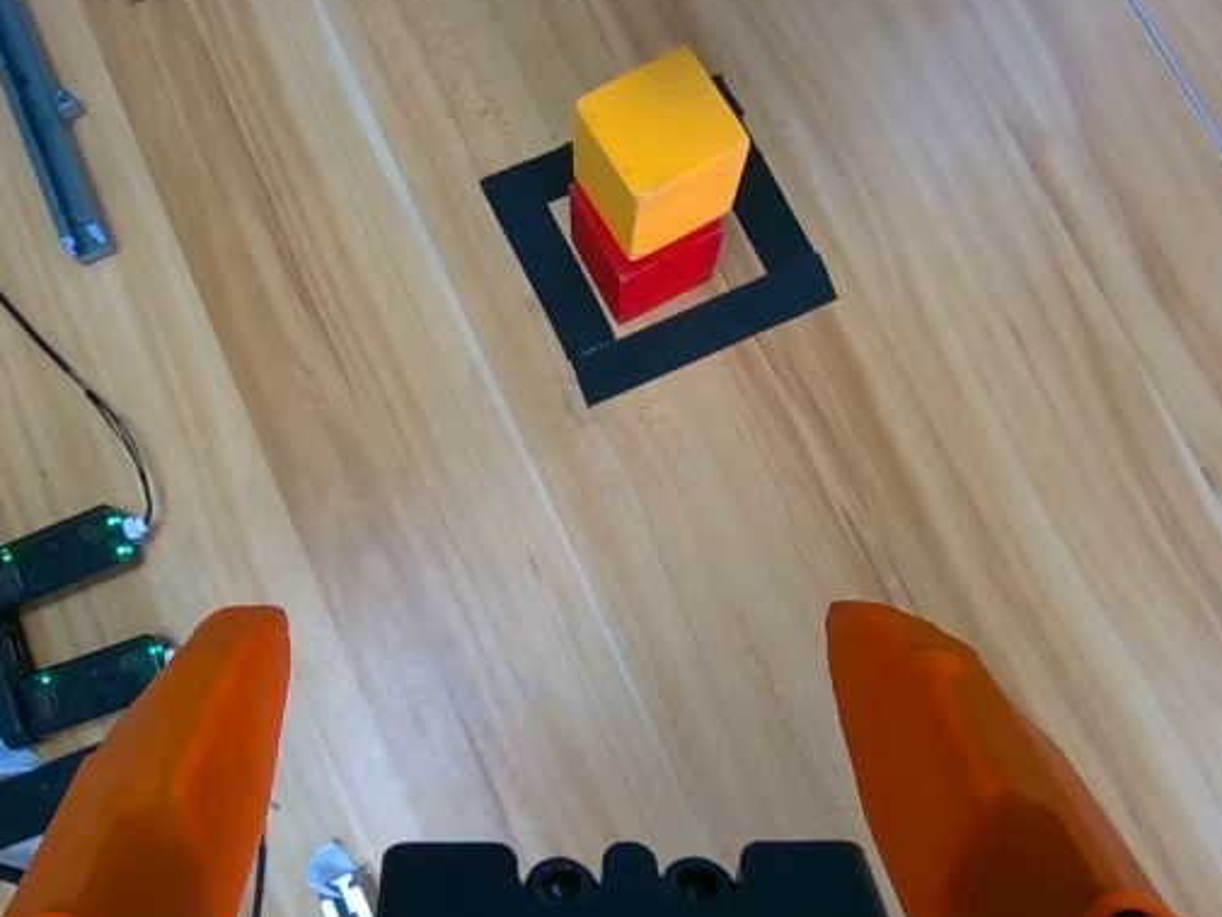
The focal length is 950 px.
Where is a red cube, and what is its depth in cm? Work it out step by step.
Location: (681, 267)
Edges: (576, 248), (708, 280)
Apparent size = sqrt((708 - 576)^2 + (280 - 248)^2) = 136 px
Physical size ≈ 5.0 cm
Depth = focal length * physical size / apparent size = 950 * 5.0 / 136 = 34.9 cm
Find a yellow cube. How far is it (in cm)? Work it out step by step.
Location: (659, 139)
Edges: (620, 79), (699, 226)
Apparent size = sqrt((699 - 620)^2 + (226 - 79)^2) = 167 px
Physical size ≈ 5.1 cm
Depth = focal length * physical size / apparent size = 950 * 5.1 / 167 = 29.0 cm
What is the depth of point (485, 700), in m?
0.345
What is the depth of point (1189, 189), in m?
0.351
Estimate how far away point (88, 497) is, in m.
0.365
